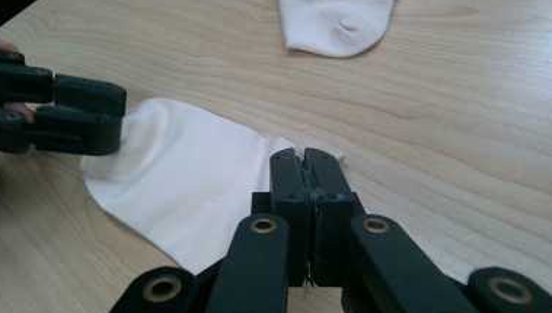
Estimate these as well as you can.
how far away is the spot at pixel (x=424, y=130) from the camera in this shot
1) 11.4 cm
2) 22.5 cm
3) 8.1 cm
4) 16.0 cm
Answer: 4
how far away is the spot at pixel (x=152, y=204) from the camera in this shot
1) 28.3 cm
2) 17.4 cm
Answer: 2
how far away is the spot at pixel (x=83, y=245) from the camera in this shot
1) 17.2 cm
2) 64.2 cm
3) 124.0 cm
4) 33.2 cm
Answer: 1
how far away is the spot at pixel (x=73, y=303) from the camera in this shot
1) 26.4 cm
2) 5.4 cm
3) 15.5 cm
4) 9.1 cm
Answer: 3
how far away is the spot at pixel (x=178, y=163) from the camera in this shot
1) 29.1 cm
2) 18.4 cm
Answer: 2
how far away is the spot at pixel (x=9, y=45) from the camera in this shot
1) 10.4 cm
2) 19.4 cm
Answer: 2
